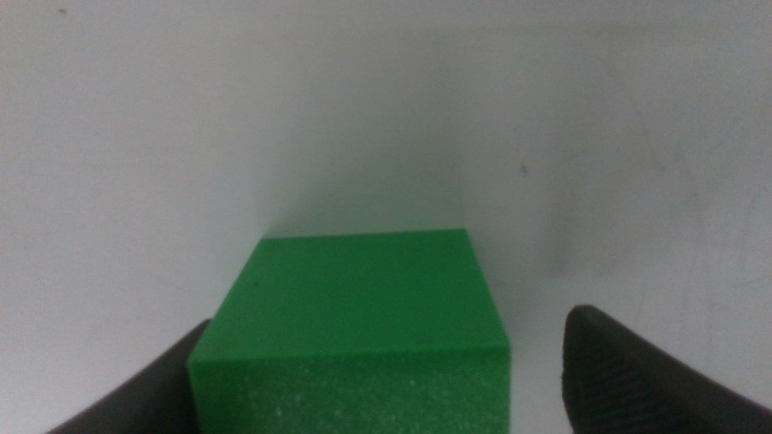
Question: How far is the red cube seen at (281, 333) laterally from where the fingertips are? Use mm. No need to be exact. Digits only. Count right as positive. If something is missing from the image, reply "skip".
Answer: skip

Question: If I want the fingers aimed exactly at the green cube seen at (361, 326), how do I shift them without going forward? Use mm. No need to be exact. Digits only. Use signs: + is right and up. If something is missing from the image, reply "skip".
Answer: [-9, 20]

